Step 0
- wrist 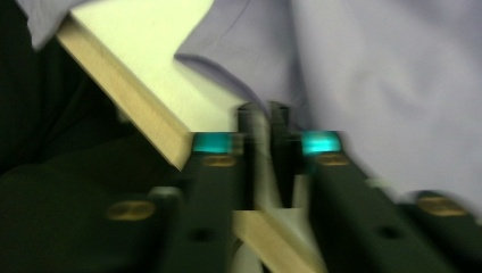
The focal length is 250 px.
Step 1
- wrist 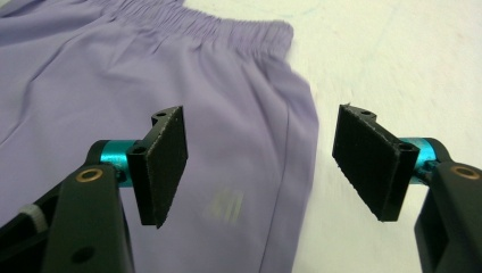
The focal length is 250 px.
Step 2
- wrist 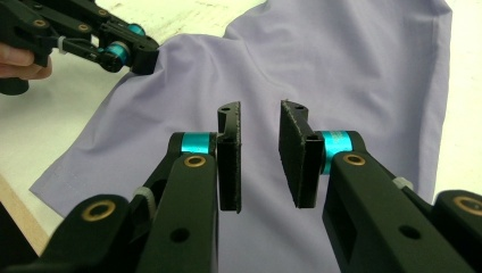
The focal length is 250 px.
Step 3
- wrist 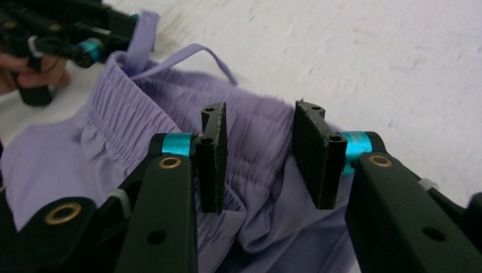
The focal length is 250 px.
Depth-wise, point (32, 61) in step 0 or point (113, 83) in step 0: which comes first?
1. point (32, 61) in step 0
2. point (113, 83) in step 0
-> 2
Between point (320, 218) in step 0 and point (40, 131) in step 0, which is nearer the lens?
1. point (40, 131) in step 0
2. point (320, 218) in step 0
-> 2
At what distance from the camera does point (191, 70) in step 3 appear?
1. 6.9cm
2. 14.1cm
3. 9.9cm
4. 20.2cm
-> 4
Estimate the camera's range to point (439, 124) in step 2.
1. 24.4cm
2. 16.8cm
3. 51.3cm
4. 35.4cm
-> 2
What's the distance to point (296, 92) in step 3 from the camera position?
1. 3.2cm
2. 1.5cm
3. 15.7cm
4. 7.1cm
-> 3
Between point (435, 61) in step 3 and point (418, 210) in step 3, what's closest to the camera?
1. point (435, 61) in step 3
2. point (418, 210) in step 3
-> 2
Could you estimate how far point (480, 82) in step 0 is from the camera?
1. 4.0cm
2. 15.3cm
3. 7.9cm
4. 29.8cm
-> 2
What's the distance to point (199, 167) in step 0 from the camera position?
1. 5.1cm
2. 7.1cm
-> 2
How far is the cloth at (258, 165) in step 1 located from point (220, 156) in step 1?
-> 2.6cm
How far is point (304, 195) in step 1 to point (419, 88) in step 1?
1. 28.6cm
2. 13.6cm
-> 2
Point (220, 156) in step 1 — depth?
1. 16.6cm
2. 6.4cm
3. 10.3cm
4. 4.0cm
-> 1
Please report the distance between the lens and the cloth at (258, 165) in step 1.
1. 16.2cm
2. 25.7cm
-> 1
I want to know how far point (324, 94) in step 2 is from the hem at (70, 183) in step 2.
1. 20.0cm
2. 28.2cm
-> 1
